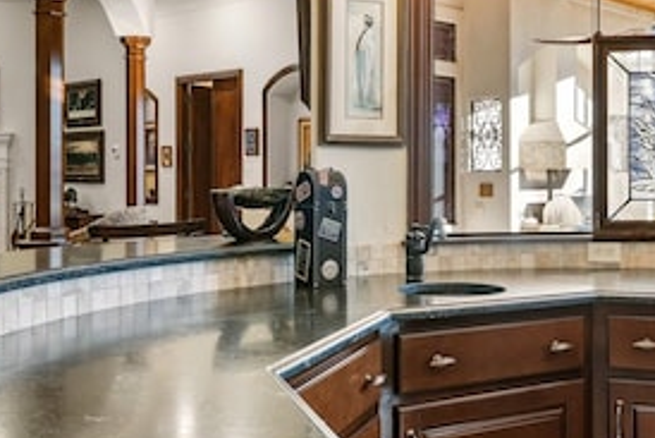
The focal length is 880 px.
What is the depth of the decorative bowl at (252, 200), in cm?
285.2
